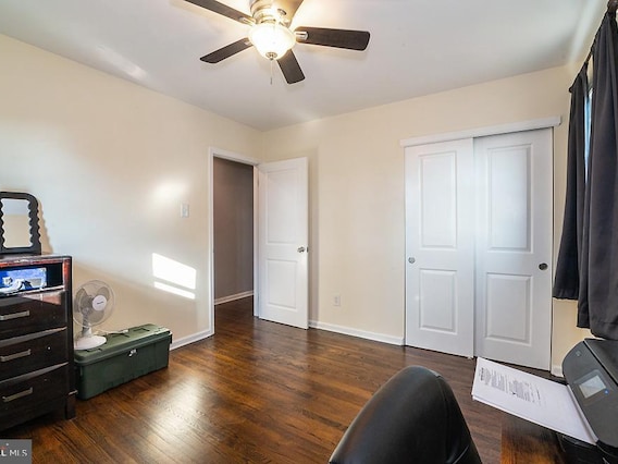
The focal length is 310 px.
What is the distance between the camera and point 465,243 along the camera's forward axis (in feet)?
9.52

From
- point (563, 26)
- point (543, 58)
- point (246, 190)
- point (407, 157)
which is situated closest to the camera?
point (563, 26)

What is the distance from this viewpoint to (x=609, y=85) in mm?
1501

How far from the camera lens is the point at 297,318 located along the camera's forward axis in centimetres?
377

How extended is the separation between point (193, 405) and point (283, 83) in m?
2.65

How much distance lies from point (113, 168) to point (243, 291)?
130 inches

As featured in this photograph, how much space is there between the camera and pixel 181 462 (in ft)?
5.22

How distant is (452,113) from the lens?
2948 mm

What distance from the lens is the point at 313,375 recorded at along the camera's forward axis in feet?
8.33

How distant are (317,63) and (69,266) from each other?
2.25 meters

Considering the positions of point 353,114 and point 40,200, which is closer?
point 40,200

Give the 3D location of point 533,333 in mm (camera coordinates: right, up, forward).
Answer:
(1896, -859, 2665)

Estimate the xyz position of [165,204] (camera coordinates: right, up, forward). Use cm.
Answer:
(-140, 27, 302)

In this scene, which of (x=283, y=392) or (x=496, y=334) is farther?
(x=496, y=334)

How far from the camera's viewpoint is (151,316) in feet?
9.50

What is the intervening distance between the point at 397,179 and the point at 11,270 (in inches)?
121

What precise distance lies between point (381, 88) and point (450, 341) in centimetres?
245

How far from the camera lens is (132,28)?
1.99 metres

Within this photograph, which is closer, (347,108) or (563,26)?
(563,26)

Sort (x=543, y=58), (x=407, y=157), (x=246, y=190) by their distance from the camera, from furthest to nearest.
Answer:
(x=246, y=190) → (x=407, y=157) → (x=543, y=58)

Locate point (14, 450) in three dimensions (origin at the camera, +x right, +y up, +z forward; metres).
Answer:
(-1.58, -1.17, 1.65)

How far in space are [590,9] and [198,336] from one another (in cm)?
398

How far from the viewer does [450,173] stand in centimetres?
296
